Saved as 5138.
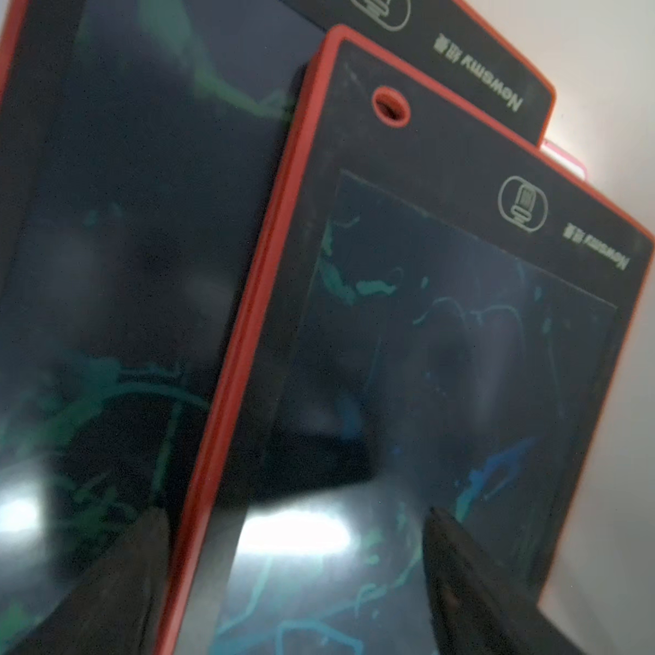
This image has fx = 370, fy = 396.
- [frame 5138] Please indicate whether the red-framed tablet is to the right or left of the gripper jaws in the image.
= right
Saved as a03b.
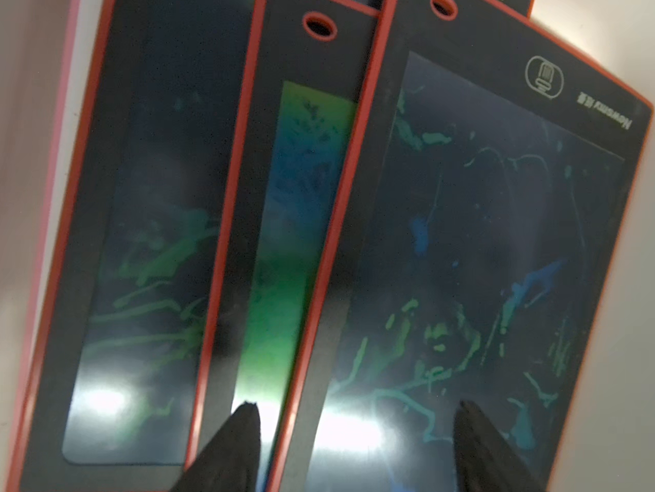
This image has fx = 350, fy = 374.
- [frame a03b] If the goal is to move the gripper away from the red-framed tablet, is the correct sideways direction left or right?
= left
